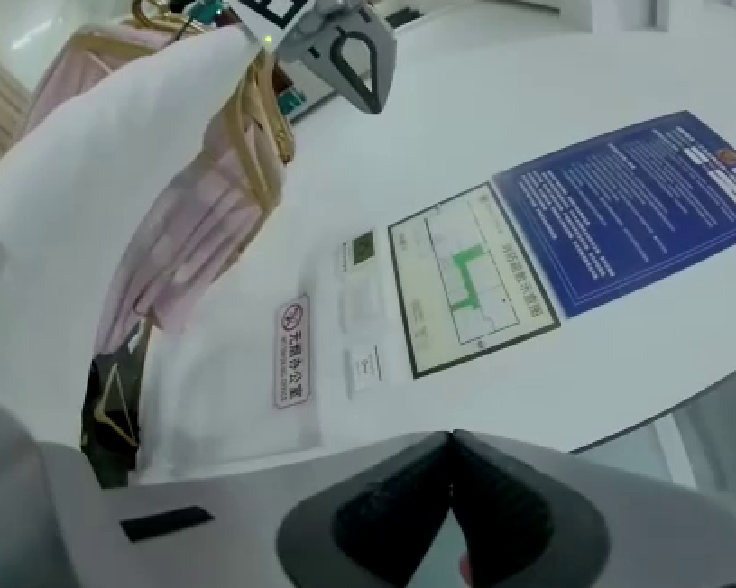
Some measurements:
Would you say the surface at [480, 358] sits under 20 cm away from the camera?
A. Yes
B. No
B.
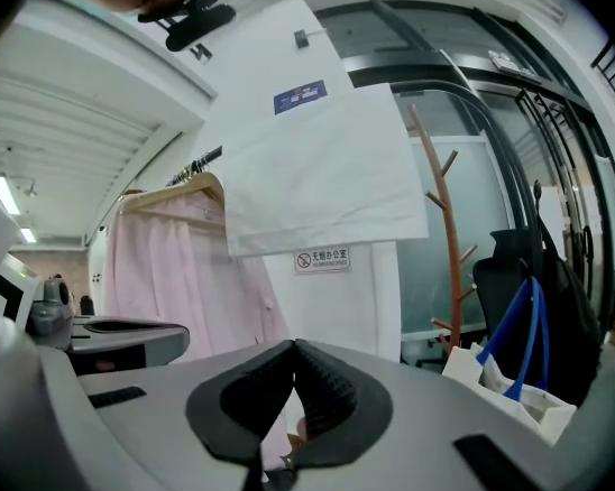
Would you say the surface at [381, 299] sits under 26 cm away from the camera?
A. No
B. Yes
A.
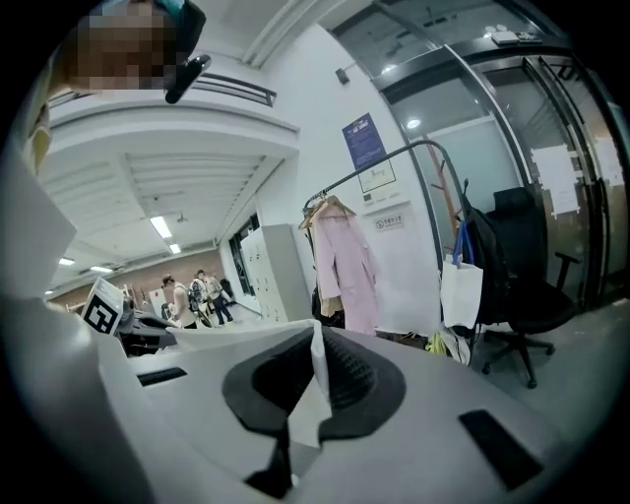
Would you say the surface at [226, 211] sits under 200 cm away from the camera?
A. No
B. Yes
A.
